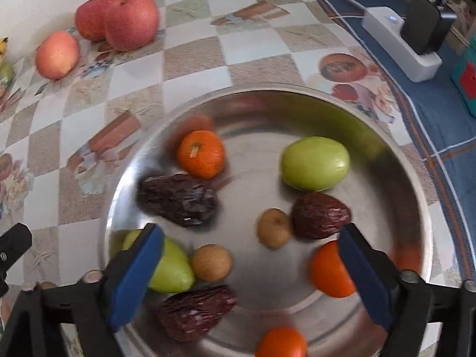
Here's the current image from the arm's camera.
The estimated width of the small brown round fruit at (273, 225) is 2.4 cm.
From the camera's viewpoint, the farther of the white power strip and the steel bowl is the white power strip.
